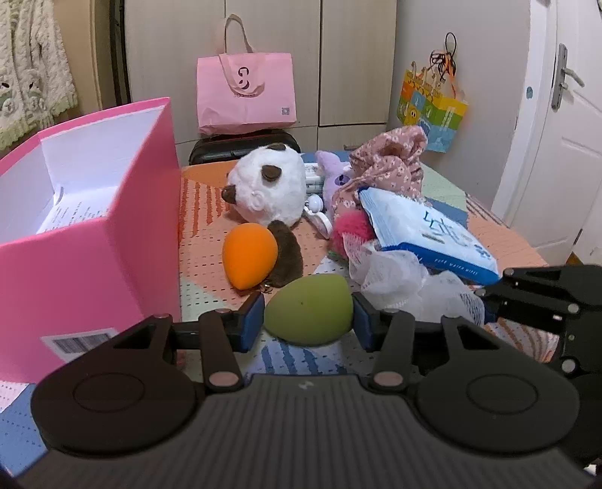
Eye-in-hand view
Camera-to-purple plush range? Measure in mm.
Approximately 271 mm.
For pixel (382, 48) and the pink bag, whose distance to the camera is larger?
Pixel (382, 48).
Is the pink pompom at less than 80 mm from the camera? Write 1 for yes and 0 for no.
0
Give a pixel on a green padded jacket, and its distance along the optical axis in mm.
Not in view.
